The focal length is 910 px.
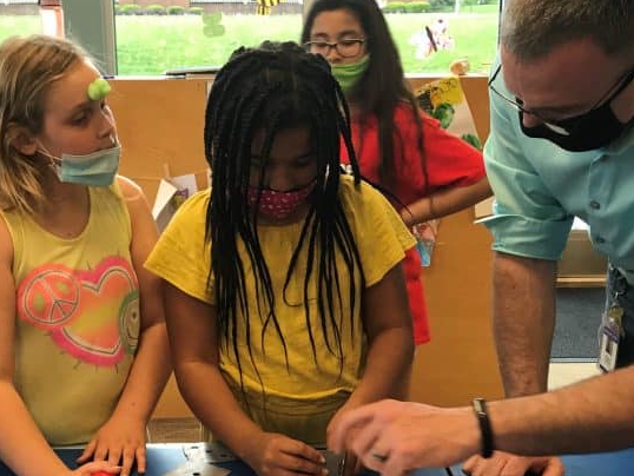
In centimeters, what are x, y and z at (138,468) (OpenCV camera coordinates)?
(-26, 34, 132)

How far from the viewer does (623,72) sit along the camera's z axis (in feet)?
3.97

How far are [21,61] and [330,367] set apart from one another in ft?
2.32

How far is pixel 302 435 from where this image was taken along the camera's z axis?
58.3 inches

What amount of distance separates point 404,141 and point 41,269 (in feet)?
3.36

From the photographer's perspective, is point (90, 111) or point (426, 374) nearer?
point (90, 111)

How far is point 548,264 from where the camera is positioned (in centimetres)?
157

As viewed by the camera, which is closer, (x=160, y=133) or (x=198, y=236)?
(x=198, y=236)

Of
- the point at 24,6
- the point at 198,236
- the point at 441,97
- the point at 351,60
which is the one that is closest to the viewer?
the point at 198,236

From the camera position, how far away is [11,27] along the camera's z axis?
4.62m

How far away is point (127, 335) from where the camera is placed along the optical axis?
1.52 metres

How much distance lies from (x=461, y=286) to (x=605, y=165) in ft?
5.03

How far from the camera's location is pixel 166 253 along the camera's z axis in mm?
1439

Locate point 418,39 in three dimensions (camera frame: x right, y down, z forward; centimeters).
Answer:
(52, -102, 479)

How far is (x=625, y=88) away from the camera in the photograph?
1233 mm

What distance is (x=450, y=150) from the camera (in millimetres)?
2234

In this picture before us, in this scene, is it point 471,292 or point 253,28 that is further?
point 253,28

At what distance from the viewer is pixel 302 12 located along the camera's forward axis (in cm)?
471

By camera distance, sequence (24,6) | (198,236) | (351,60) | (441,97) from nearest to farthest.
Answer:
(198,236)
(351,60)
(441,97)
(24,6)

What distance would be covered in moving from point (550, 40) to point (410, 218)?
98 centimetres

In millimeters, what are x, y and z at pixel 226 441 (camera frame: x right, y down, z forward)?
(-134, 302, 1339)

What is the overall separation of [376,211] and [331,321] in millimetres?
196

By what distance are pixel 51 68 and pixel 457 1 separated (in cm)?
360
